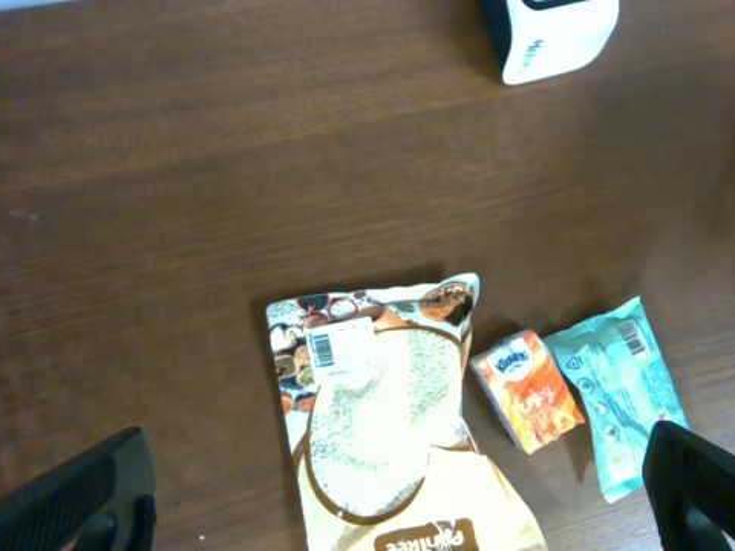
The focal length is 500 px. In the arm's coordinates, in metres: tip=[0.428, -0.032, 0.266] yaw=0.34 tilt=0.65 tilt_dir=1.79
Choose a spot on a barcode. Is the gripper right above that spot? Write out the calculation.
Barcode: at (627, 328)
Where the gripper would land: (365, 394)
Gap right in the image ≈ 0.189 m
Gap up in the image ≈ 0.049 m
Image right, in the arm's axes = (cos(yaw), sin(yaw)) = (cos(0.34), sin(0.34)) = (0.943, 0.333)
Image up, in the arm's axes = (-sin(yaw), cos(yaw)) = (-0.333, 0.943)
Move = gap right × image right + gap up × image up = 0.189 × (0.943, 0.333) + 0.049 × (-0.333, 0.943) = (0.162, 0.109) m
New position = tip + move = (0.428, -0.032) + (0.162, 0.109) = (0.590, 0.077) m
Length of the move = √(0.162² + 0.109²) = 0.195 m
Lined up (within 0.02 m)? 0.195 ≥ 0.02, so no
